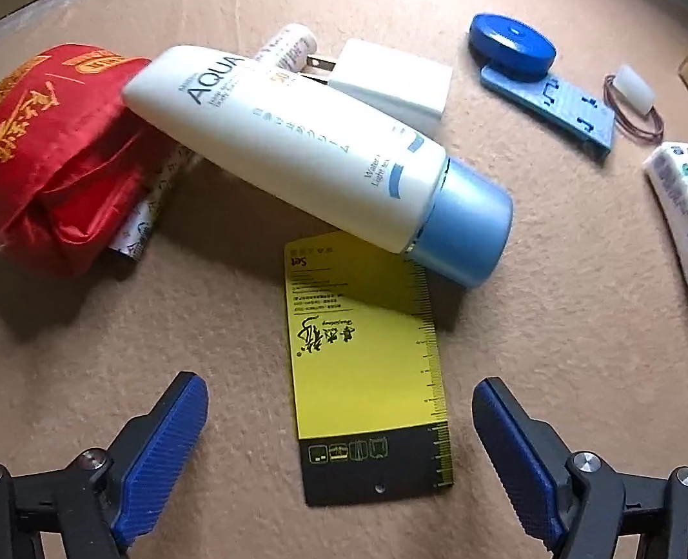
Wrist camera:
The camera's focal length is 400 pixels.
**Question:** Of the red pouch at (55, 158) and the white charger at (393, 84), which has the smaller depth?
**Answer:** red pouch

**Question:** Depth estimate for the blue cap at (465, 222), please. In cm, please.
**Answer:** 11.6

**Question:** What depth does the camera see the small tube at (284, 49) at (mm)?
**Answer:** 154

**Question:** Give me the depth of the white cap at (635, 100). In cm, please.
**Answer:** 18.0

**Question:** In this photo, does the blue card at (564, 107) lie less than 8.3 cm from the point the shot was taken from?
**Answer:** no

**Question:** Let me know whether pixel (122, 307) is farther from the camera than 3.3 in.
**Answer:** yes

